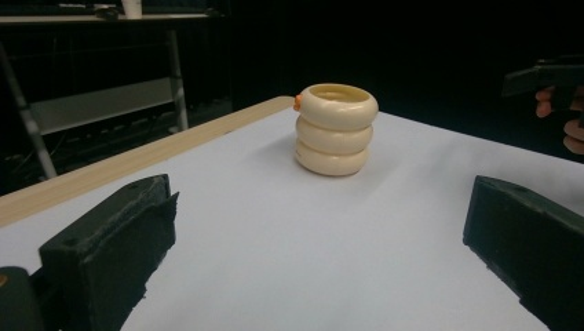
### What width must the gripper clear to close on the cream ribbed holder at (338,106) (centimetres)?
9.8 cm.

